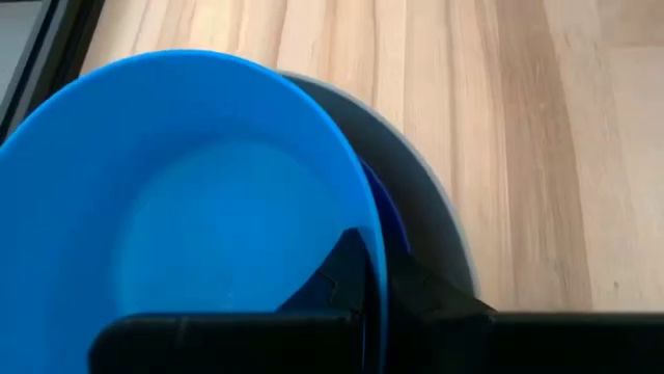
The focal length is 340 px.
<question>Verify: pixel (563, 178) has smaller depth from the camera than pixel (389, 60).</question>
<answer>yes</answer>
<question>Give me the range from the camera to pixel (123, 248). Use a full sentence.</question>
<answer>The camera depth at pixel (123, 248) is 14 cm.</answer>
<question>Estimate how far from the lens pixel (563, 54) is. Use a full sentence.</question>
<answer>The range from the camera to pixel (563, 54) is 15 cm.</answer>
<question>What's the straight distance from pixel (562, 138) over to pixel (323, 187)? Use a full sentence.</question>
<answer>A straight line from pixel (562, 138) to pixel (323, 187) would be 10 cm long.</answer>
<question>distance from pixel (123, 248) to pixel (563, 178)? Use a full sentence.</question>
<answer>The segment joining pixel (123, 248) and pixel (563, 178) has a length of 18 cm.</answer>
